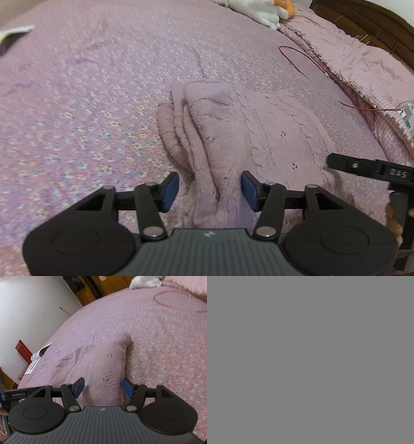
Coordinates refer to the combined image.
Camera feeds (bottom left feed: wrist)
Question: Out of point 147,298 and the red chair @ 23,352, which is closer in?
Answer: Point 147,298.

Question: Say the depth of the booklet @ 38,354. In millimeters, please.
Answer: Around 660 millimeters.

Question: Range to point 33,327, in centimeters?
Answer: Around 160.8 centimeters.

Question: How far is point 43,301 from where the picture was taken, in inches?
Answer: Around 72.1 inches.

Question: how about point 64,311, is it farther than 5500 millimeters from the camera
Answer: No.

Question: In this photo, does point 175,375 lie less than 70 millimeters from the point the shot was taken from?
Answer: No.

